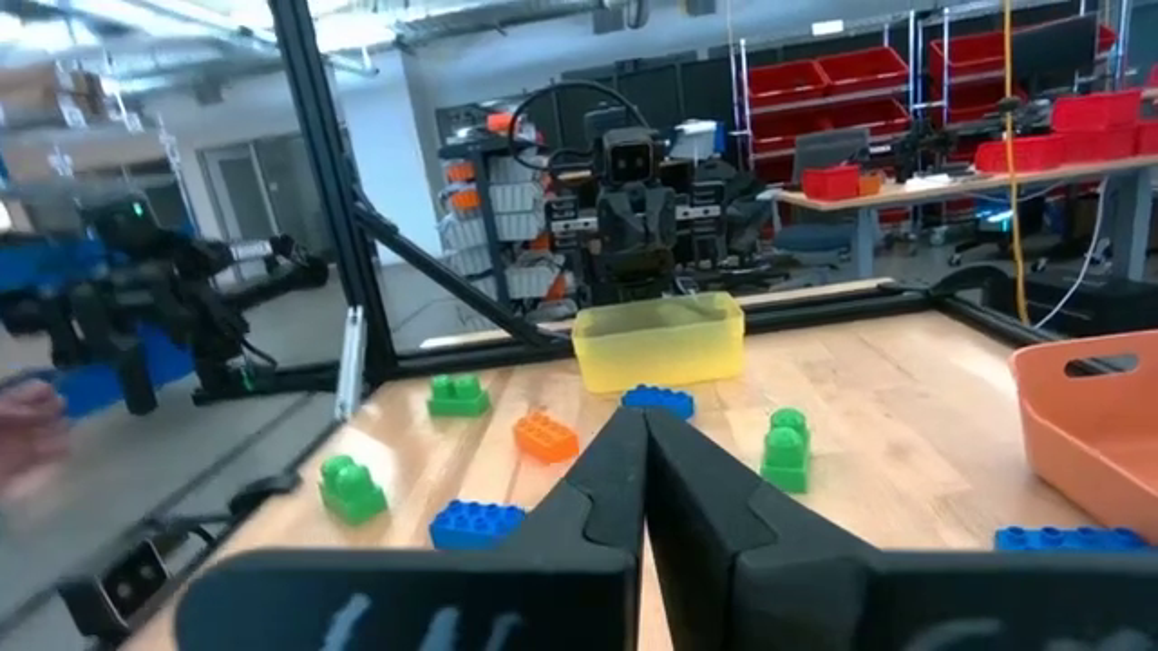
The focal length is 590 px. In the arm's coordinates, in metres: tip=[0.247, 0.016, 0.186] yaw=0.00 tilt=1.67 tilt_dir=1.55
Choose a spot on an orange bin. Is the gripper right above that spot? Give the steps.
Orange bin: at (1088, 418)
Where the gripper would land: below the image
Offset right in the image ≈ 0.310 m
Offset up in the image ≈ 0.267 m
Image right, in the arm's axes = (cos(yaw), sin(yaw)) = (cos(0.00), sin(0.00)) = (1.000, 0.000)
Image up, in the arm's axes = (-sin(yaw), cos(yaw)) = (0.000, 1.000)
Move = offset right · image right + offset up · image up = 0.310 · (1.000, 0.000) + 0.267 · (0.000, 1.000) = (0.310, 0.267) m
Target = tip + move = (0.247, 0.016) + (0.310, 0.267) = (0.557, 0.283) m
Distance to move = √(0.310² + 0.267²) = 0.409 m
Lined up (within 0.02 m)? 0.409 ≥ 0.02, so no
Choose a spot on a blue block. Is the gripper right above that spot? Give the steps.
Blue block: at (473, 525)
Where the gripper would land: below the image
Offset right in the image ≈ -0.115 m
Offset up in the image ≈ 0.252 m
Image right, in the arm's axes = (cos(yaw), sin(yaw)) = (cos(0.00), sin(0.00)) = (1.000, 0.000)
Image up, in the arm's axes = (-sin(yaw), cos(yaw)) = (0.000, 1.000)
Move = offset right · image right + offset up · image up = -0.115 · (1.000, 0.000) + 0.252 · (0.000, 1.000) = (-0.115, 0.252) m
Target = tip + move = (0.247, 0.016) + (-0.115, 0.252) = (0.132, 0.268) m
Distance to move = √((-0.115)² + 0.252²) = 0.277 m
Lined up (within 0.02 m)? 0.277 ≥ 0.02, so no
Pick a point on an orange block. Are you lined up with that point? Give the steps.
Orange block: at (545, 436)
Where the gripper would land: below the image
Offset right in the image ≈ -0.071 m
Offset up in the image ≈ 0.367 m
Image right, in the arm's axes = (cos(yaw), sin(yaw)) = (cos(0.00), sin(0.00)) = (1.000, 0.000)
Image up, in the arm's axes = (-sin(yaw), cos(yaw)) = (0.000, 1.000)
Move = offset right · image right + offset up · image up = -0.071 · (1.000, 0.000) + 0.367 · (0.000, 1.000) = (-0.071, 0.367) m
Target = tip + move = (0.247, 0.016) + (-0.071, 0.367) = (0.176, 0.383) m
Distance to move = √((-0.071)² + 0.367²) = 0.374 m
Lined up (within 0.02 m)? 0.374 ≥ 0.02, so no
